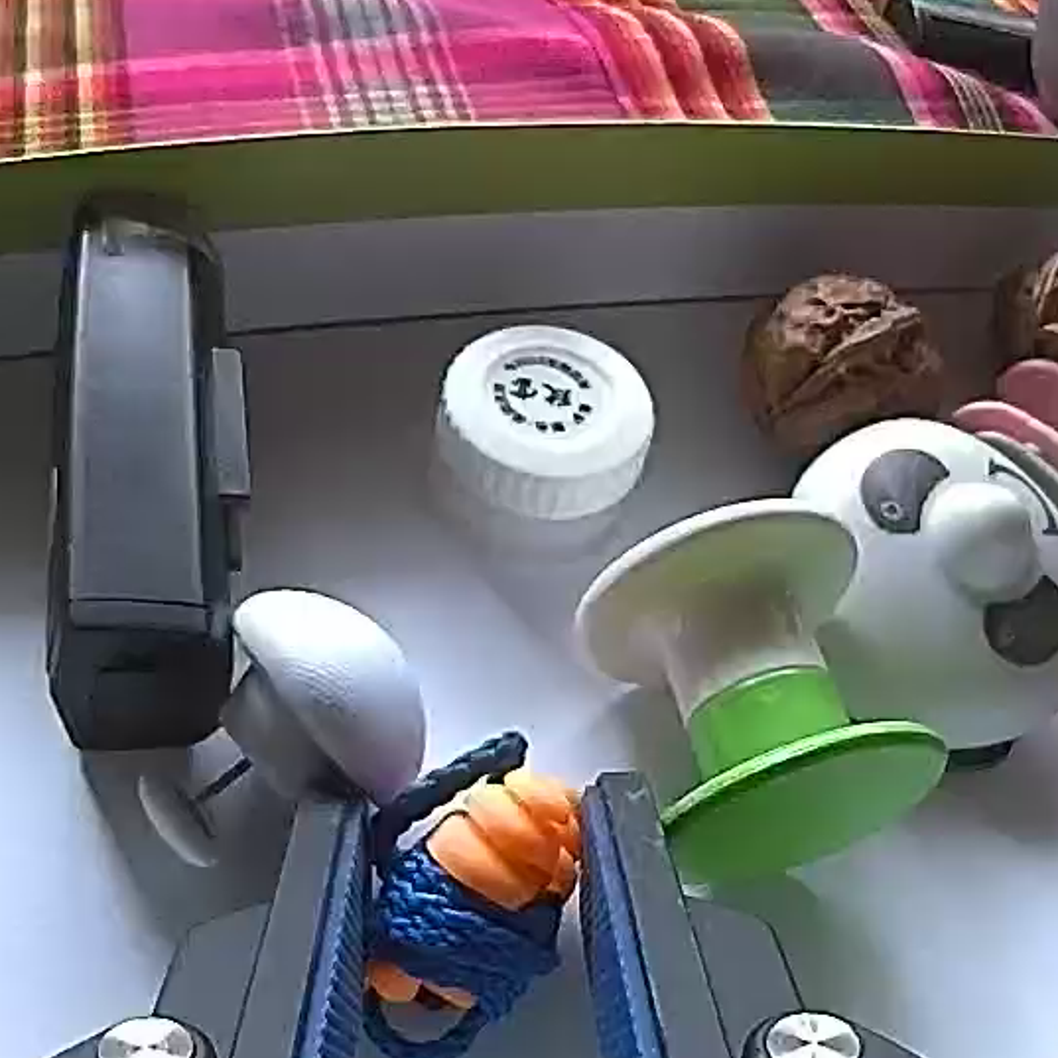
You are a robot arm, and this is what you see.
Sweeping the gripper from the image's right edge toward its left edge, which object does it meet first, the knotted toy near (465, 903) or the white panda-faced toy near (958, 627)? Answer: the white panda-faced toy
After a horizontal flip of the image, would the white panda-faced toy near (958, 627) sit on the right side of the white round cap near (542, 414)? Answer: no
